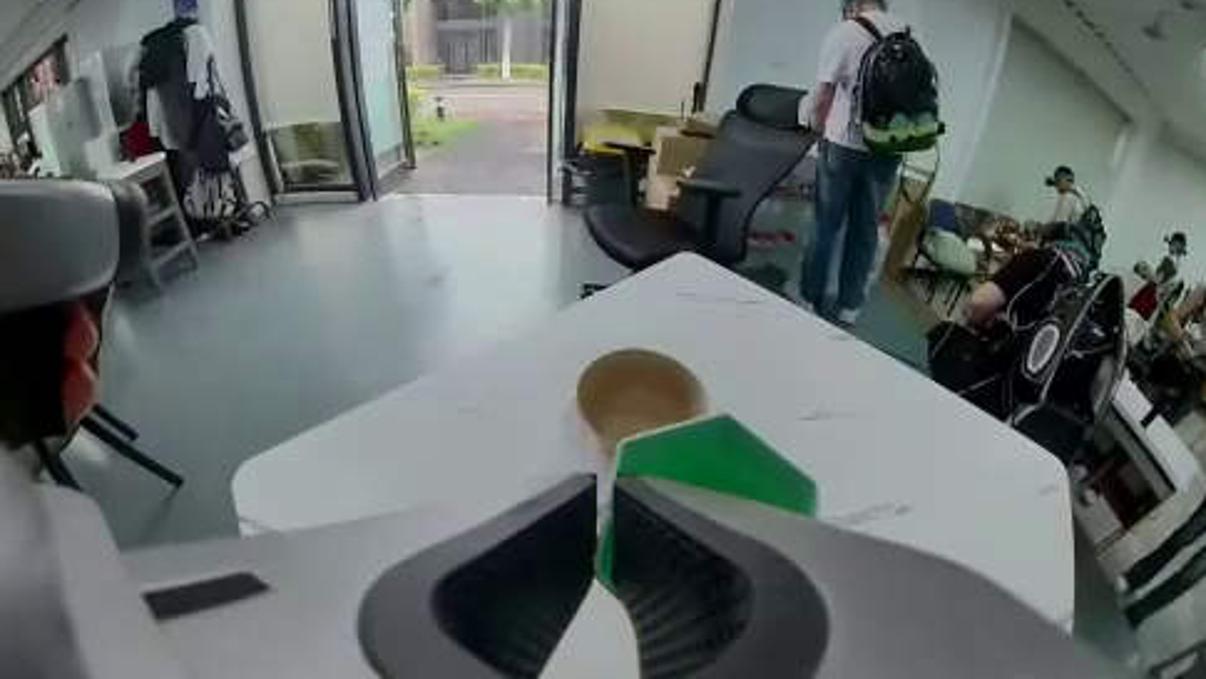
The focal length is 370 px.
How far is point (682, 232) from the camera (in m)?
1.487
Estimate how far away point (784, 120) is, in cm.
133.1
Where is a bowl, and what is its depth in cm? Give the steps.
Location: (637, 391)
Edge pixels: (585, 421), (685, 367)
Span in pixels = sqrt((685 - 585)**2 + (421 - 367)**2) = 114 px
True span ~ 10.9 cm
Depth = focal length * true span / span in pixels = 370 * 10.9 / 114 = 35.4 cm
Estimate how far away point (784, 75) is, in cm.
208.0
